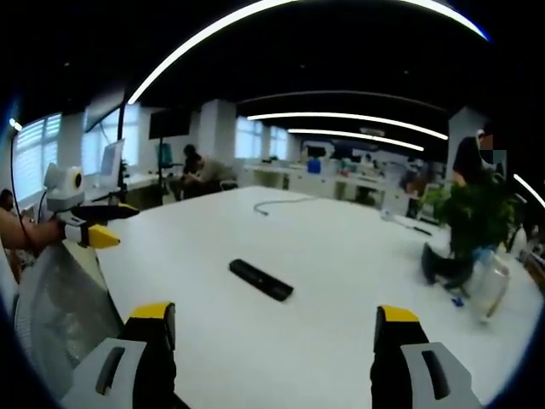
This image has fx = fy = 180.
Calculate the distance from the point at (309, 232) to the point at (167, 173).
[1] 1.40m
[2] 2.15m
[2]
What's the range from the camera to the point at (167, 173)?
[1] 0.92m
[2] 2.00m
[2]
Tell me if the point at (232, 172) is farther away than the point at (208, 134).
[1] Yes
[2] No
[2]
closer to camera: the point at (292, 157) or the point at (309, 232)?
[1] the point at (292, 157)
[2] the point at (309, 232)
[2]
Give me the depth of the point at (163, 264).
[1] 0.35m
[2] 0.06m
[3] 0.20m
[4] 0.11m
[1]
